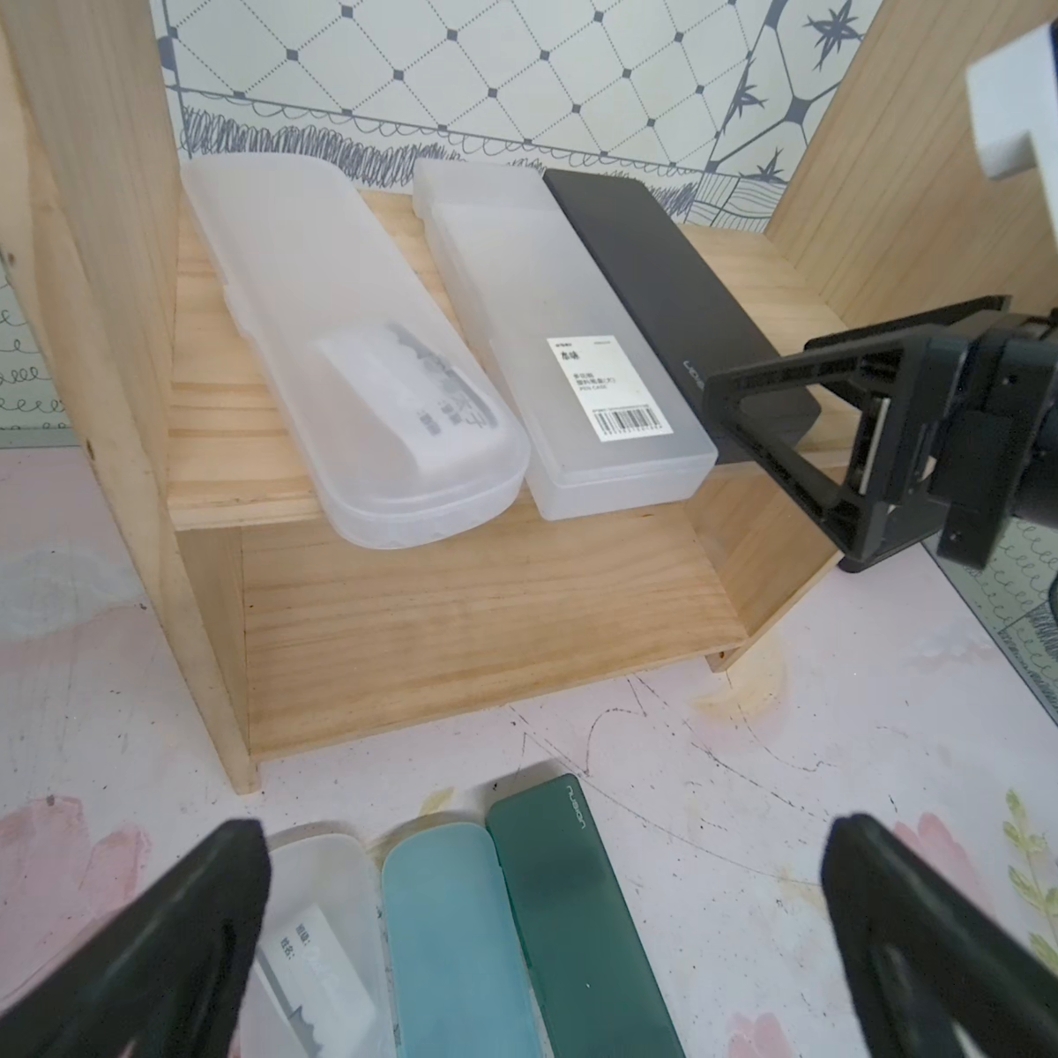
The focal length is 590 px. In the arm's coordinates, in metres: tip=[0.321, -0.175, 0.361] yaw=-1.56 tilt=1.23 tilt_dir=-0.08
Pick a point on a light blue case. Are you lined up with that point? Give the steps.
Light blue case: pixel (460, 975)
Where the gripper would land if lowered straight down: (413, 1032)
Gap right in the picture ≈ 0.024 m
Gap up in the picture ≈ 0.025 m
Picture right, in the arm's axes = (cos(yaw), sin(yaw)) = (cos(-1.56), sin(-1.56)) = (0.011, -1.000)
Picture up, in the arm's axes = (-sin(yaw), cos(yaw)) = (1.000, 0.011)
Move = gap right · picture right + gap up · picture up = 0.024 · (0.011, -1.000) + 0.025 · (1.000, 0.011) = (0.025, -0.024) m
Goal = tip + move = (0.321, -0.175) + (0.025, -0.024) = (0.346, -0.199) m
Length of the move = √(0.025² + (-0.024)²) = 0.035 m
Lined up (within 0.02 m)? 0.035 ≥ 0.02, so no
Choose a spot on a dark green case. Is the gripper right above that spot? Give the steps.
Dark green case: pixel (595, 986)
Where the gripper would land if lowered straight down: (413, 1032)
Gap right in the picture ≈ 0.105 m
Gap up in the picture ≈ 0.021 m
Picture right, in the arm's axes = (cos(yaw), sin(yaw)) = (cos(-1.56), sin(-1.56)) = (0.011, -1.000)
Picture up, in the arm's axes = (-sin(yaw), cos(yaw)) = (1.000, 0.011)
Move = gap right · picture right + gap up · picture up = 0.105 · (0.011, -1.000) + 0.021 · (1.000, 0.011) = (0.022, -0.105) m
Goal = tip + move = (0.321, -0.175) + (0.022, -0.105) = (0.343, -0.280) m
Length of the move = √(0.022² + (-0.105)²) = 0.107 m
Lined up (within 0.02 m)? 0.107 ≥ 0.02, so no
